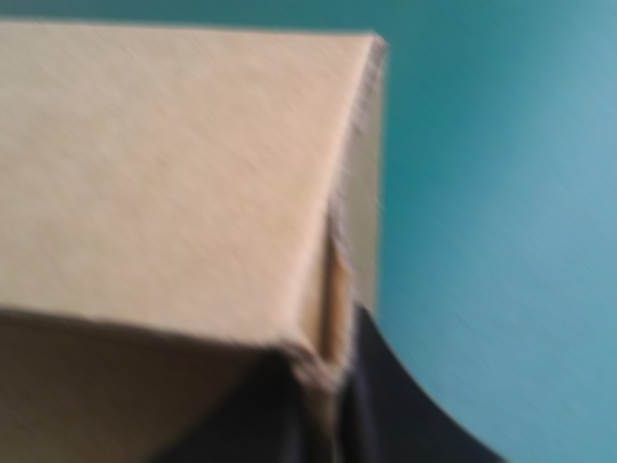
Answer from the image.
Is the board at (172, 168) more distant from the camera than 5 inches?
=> No.
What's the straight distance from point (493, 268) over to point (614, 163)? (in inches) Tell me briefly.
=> Roughly 4.2 inches.
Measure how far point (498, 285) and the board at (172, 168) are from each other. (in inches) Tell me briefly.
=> Close to 8.8 inches.
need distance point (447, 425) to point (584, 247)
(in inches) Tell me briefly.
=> About 9.8 inches.
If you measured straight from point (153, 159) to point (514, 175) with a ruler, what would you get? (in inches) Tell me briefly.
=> Just about 10.4 inches.
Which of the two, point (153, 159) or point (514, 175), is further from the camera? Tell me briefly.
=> Point (514, 175) is further away.
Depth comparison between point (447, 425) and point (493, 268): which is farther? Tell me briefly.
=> Point (493, 268) is further away.
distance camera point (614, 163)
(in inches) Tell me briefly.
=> I'd estimate 12.3 inches.
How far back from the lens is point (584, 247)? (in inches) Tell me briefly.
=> Close to 11.3 inches.
